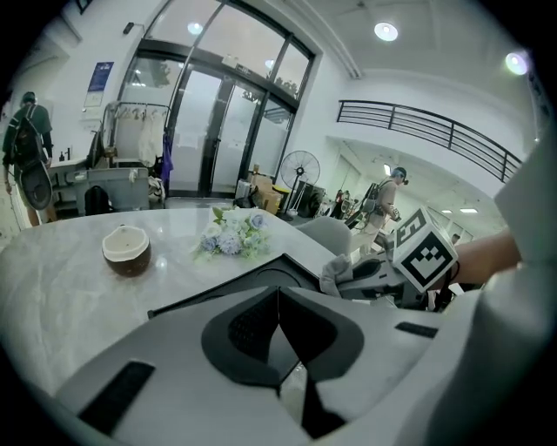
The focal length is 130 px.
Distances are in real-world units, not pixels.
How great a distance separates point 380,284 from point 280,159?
3.50 meters

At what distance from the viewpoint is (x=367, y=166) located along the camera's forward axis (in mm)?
4298

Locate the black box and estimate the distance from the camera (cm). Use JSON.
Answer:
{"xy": [262, 281], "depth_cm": 20.6}

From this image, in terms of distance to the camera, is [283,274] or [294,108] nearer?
[283,274]

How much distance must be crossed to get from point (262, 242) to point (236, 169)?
275.4 cm

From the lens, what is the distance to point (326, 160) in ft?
12.35

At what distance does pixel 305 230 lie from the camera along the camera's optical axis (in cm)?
83.7

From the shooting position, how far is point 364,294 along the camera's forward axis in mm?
167

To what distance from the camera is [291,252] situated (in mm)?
430

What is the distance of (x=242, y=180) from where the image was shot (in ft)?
8.23

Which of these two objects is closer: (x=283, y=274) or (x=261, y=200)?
(x=283, y=274)

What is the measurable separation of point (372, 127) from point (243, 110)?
10.391 ft

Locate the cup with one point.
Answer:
[127, 252]

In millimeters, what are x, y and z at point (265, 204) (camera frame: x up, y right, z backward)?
(358, -241, -2532)

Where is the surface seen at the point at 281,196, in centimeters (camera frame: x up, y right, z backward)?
(60.5, 9.4, -299.3)

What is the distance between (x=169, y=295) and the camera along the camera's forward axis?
0.590 feet

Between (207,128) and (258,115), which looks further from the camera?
(258,115)

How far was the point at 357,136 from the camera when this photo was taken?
285.1 cm

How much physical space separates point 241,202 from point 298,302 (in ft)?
7.08
